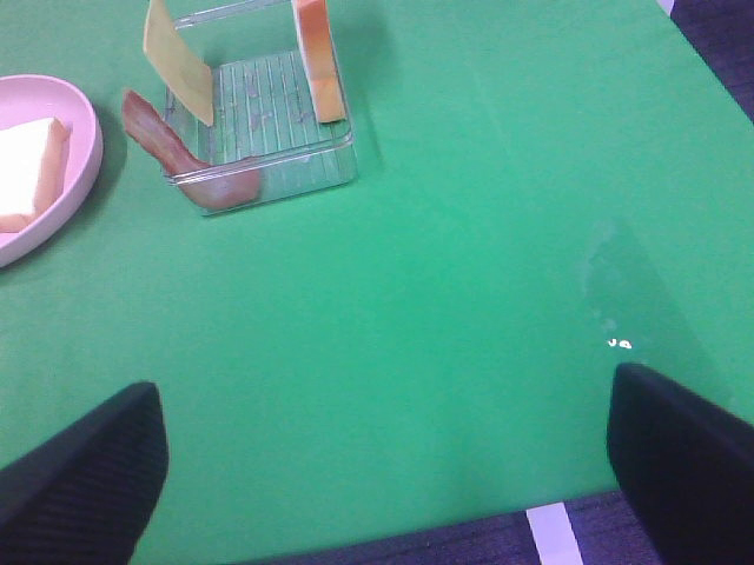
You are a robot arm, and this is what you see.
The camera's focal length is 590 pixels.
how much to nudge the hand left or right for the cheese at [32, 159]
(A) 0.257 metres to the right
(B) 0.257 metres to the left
(B)
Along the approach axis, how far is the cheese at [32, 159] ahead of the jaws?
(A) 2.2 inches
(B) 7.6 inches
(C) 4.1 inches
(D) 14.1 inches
(D)
